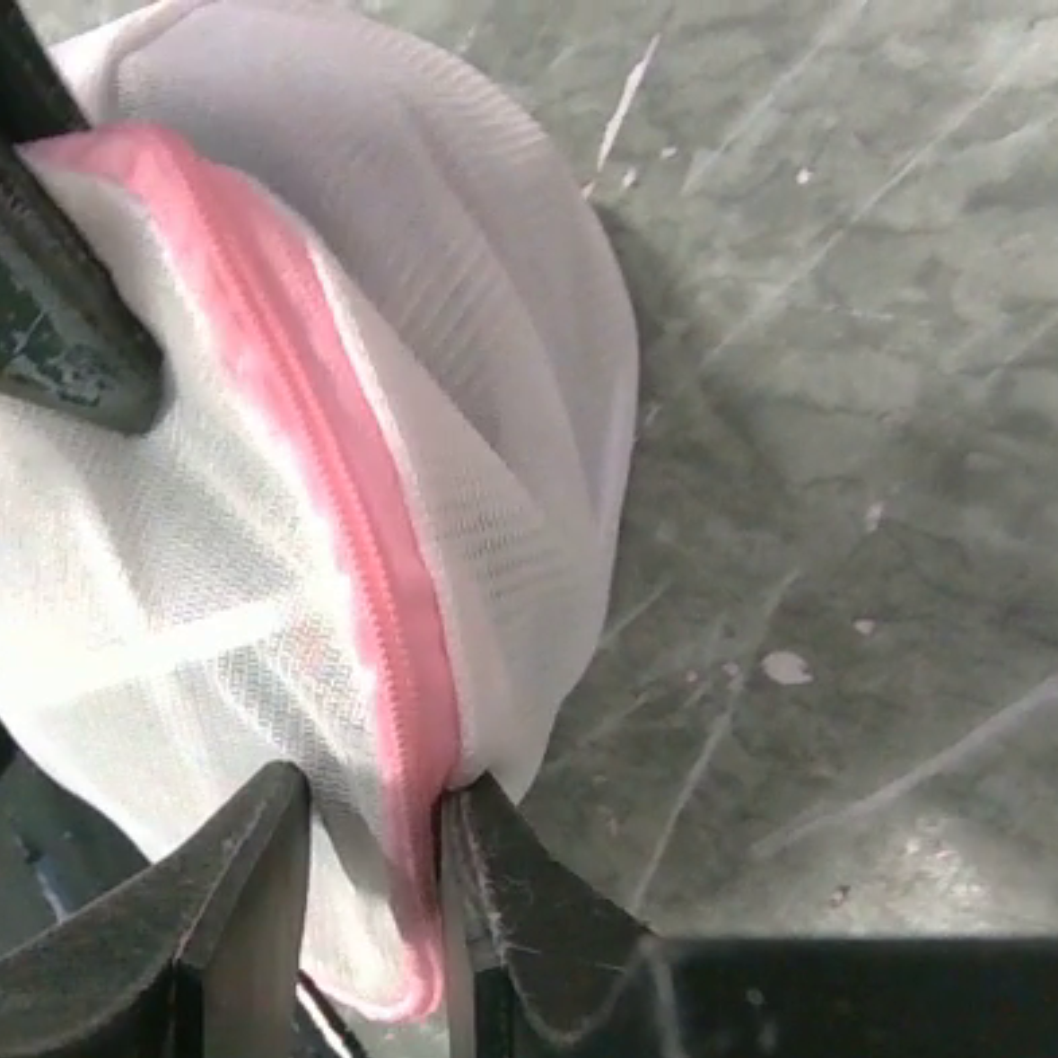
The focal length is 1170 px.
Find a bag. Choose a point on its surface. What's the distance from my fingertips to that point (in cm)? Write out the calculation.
Where the fingertips would meet: at (374, 788), depth ~ 14.9 cm
Bag: at (292, 580), depth ~ 13.4 cm
Ahead = object depth - fingertip depth = 13.4 - 14.9 = -1.5 cm
Right of the fingertips ~ -0.9 cm
Down from the fingertips ~ -2.6 cm
Straight-line distance = sqrt(ahead**2 + right**2 + down**2) = sqrt((-1.5)**2 + (-0.9)**2 + (-2.6)**2) = 3.1 cm
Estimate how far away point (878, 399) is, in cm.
18.4
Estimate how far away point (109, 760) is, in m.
0.160
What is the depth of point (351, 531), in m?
0.125
